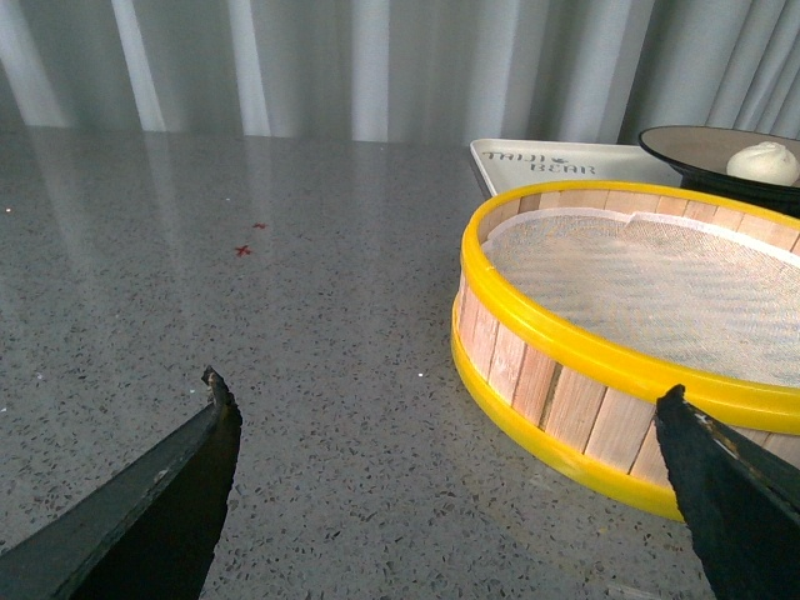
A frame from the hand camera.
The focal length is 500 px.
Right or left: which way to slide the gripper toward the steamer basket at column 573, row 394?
Confirmed: right.
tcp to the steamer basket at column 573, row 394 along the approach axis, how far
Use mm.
Roughly 74 millimeters ahead of the tips.
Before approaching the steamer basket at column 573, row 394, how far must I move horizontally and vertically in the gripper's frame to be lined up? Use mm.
It's 59 millimeters right and 57 millimeters down in the gripper's frame.
